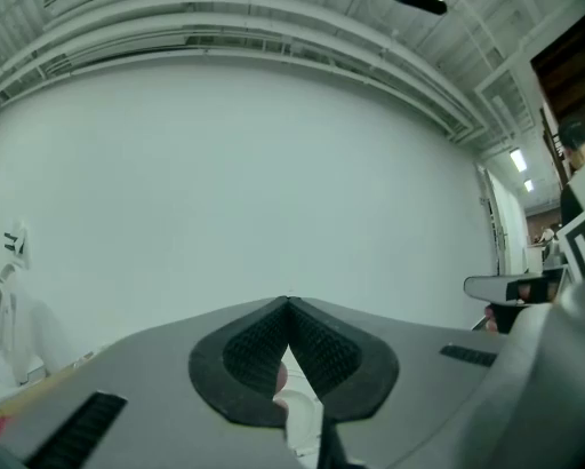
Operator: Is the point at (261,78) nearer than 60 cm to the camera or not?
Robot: no
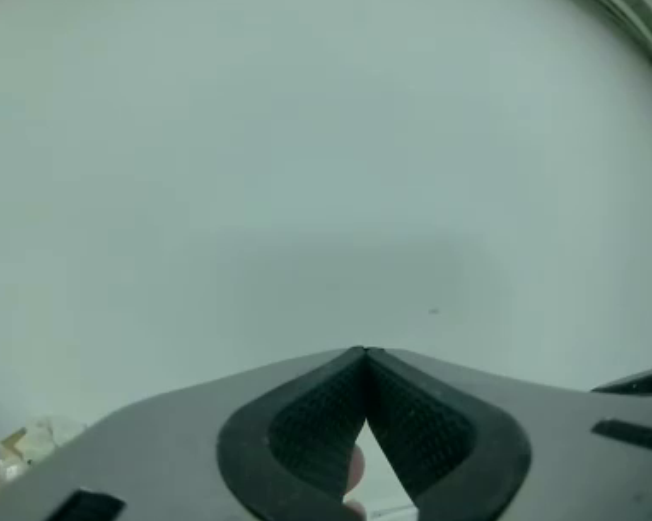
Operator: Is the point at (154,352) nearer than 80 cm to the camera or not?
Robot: yes
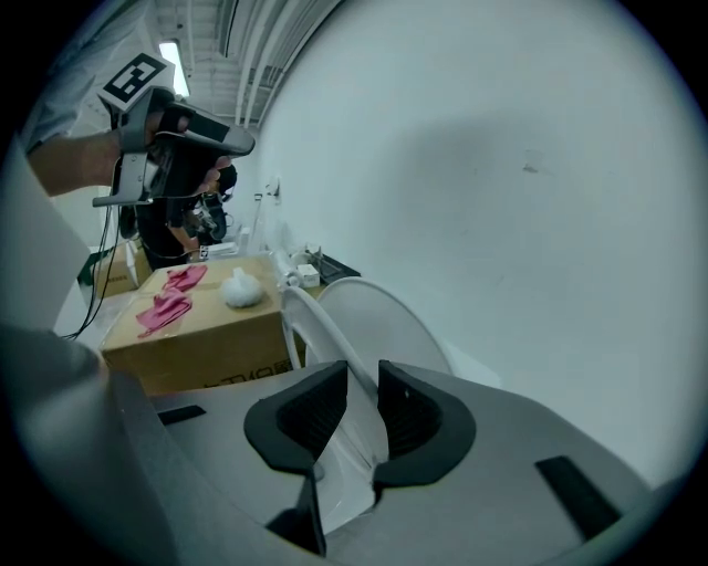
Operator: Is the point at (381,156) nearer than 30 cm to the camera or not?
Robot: no
